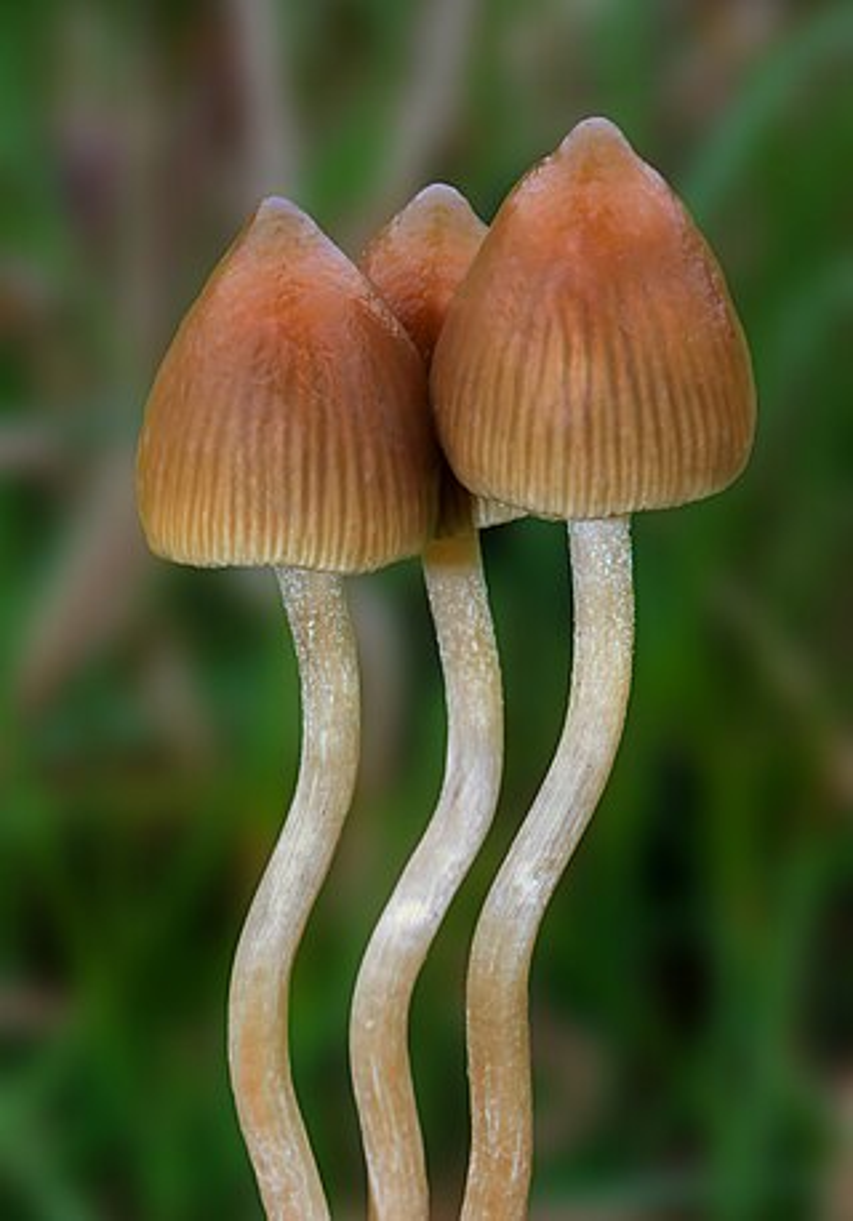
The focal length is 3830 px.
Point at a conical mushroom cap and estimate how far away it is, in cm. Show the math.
Position in the image: (593, 345)
Endpoints: (590, 121), (598, 515)
Apparent span = sqrt((598 - 590)^2 + (515 - 121)^2) = 394 px
Physical span ≈ 1.5 cm
Distance = focal length * physical span / apparent span = 3830 * 1.5 / 394 = 14.6 cm
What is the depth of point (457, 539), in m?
0.158
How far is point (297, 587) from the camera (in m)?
0.154
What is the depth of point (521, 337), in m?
0.145
